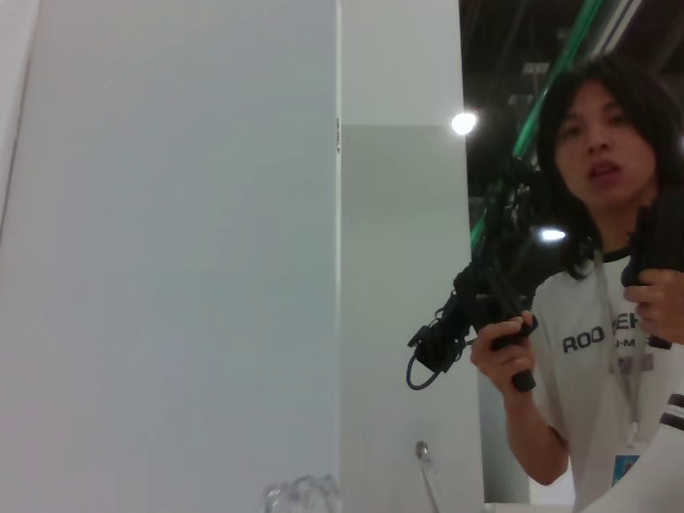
Q: is the camera less than 150 cm away from the spot at pixel (x=585, y=453)
Answer yes or no.
A: Yes.
Q: Using depth, how far is the spot at pixel (x=179, y=264) from the spot at pixel (x=372, y=11)? Round it.
A: 167 cm.
Q: How far away does the spot at pixel (x=179, y=264) sit from the point where this was shot? Round it.
A: 85 cm.
Q: Report the depth value at the spot at pixel (x=662, y=382). Round it.
A: 102 cm.
Q: Which is closer to the camera if you compare the spot at pixel (x=195, y=448) and the spot at pixel (x=372, y=11)?
A: The spot at pixel (x=195, y=448).
